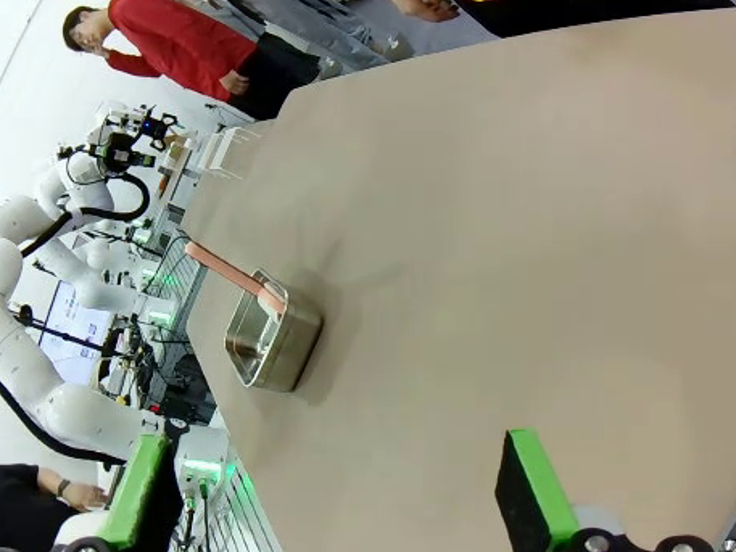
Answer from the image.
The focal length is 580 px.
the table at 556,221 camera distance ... 43.3 centimetres.
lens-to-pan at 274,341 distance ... 65.6 centimetres.
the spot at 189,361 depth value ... 228.1 centimetres.
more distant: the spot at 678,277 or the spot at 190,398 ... The spot at 190,398.
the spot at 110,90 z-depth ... 412.7 centimetres.
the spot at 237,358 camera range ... 77.9 centimetres.
